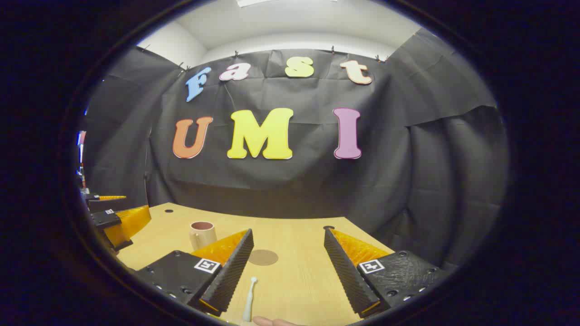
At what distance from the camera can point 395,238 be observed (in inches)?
25.04

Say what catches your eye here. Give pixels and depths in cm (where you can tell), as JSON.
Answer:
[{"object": "cup", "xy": [202, 234], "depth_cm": 31.4}, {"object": "pale toothbrush", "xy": [248, 299]}, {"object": "round brown coaster", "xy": [263, 257], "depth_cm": 36.1}]

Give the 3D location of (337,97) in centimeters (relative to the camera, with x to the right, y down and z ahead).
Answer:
(27.0, -46.4, 73.7)

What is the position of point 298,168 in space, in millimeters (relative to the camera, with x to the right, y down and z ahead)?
(35, 11, 708)

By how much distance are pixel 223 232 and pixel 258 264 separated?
26.0 cm

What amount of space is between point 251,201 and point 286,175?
0.804 ft

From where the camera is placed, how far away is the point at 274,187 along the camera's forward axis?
0.717 meters

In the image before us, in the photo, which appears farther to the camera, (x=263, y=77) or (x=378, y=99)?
(x=263, y=77)

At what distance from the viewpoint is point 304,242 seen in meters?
0.477

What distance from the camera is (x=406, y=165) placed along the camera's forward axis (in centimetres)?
64.4

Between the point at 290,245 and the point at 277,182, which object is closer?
the point at 290,245

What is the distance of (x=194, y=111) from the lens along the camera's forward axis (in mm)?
781

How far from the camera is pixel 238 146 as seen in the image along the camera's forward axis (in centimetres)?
74.4

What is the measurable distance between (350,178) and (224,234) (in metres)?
0.658

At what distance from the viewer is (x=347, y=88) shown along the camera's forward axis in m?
0.742

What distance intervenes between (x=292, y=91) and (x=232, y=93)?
1.290 ft

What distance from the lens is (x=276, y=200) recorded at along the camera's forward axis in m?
0.728
